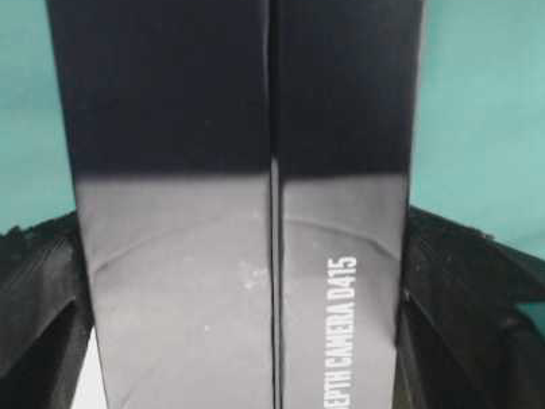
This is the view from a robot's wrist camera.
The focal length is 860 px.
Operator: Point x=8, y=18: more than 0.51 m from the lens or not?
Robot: no
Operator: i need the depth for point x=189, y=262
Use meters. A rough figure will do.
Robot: approx. 0.14 m
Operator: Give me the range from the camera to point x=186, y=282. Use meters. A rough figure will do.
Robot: approx. 0.14 m
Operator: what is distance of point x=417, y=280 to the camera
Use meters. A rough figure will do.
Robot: approx. 0.14 m
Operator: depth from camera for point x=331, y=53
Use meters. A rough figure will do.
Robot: approx. 0.12 m
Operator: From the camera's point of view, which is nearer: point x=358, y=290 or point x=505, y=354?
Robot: point x=505, y=354
